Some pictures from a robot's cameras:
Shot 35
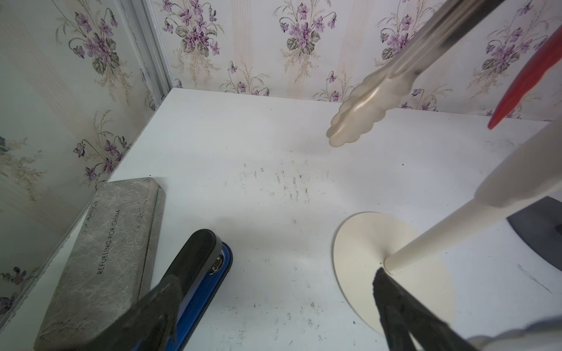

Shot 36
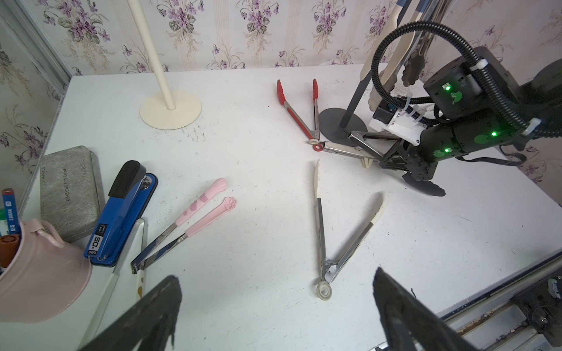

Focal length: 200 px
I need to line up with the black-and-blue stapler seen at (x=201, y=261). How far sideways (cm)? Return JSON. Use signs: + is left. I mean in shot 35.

{"left_cm": 7.0}

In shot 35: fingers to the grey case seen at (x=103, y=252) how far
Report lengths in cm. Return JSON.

{"result_cm": 20.4}

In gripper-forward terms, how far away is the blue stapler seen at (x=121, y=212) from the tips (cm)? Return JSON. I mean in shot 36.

{"result_cm": 18.1}

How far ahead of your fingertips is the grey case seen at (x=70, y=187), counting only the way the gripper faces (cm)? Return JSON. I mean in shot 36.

{"result_cm": 21.0}

